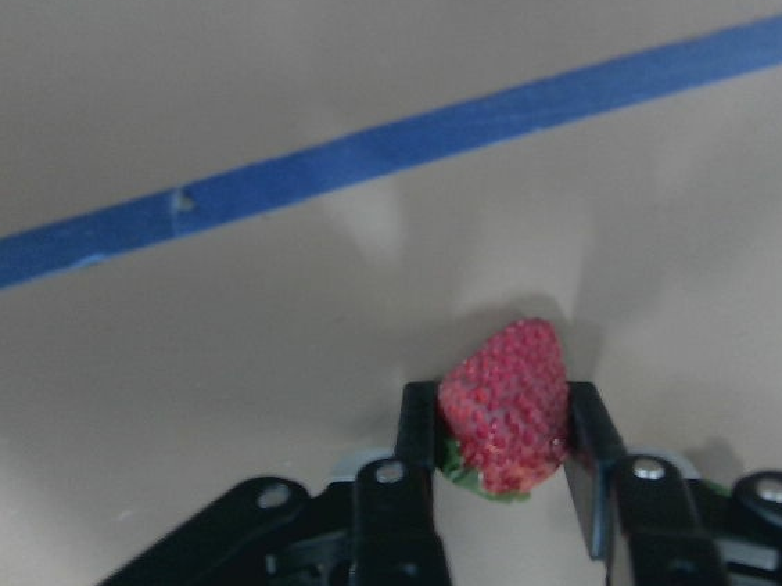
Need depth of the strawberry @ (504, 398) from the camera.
About 13.5 cm.

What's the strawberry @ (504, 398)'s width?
2.8 cm wide.

